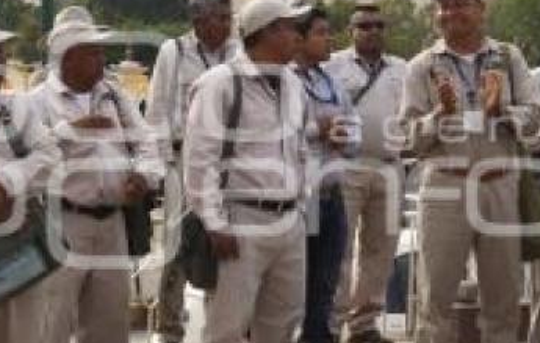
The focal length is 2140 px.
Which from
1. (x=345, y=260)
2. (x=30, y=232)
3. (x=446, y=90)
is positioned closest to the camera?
(x=30, y=232)

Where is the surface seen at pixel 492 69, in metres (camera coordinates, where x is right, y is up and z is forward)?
(0.97, 0.45, 9.33)

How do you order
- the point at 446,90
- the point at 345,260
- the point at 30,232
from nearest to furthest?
the point at 30,232 → the point at 446,90 → the point at 345,260

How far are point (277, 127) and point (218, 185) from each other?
0.37 metres

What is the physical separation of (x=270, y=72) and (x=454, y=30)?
875 millimetres

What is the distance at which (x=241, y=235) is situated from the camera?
29.1ft

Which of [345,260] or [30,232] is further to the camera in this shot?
[345,260]

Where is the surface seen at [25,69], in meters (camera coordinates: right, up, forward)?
(-3.02, 1.26, 26.58)

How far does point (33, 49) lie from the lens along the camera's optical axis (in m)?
52.2

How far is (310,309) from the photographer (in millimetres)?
10791

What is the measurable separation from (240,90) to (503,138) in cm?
124

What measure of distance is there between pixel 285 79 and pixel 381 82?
2.97 metres

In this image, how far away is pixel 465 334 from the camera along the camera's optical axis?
41.3 feet

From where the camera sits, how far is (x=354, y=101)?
12.0 metres

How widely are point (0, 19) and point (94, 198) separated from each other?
49442 mm

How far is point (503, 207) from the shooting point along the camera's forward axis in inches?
369

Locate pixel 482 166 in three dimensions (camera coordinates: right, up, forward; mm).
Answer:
(932, 20, 9334)

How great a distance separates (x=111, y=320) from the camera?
10.1 m

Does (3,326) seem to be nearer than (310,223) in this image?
Yes

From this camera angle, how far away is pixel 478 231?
30.9 feet

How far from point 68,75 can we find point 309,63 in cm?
142

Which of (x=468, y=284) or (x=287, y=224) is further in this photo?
(x=468, y=284)

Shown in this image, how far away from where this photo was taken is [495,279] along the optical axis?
9.49 m
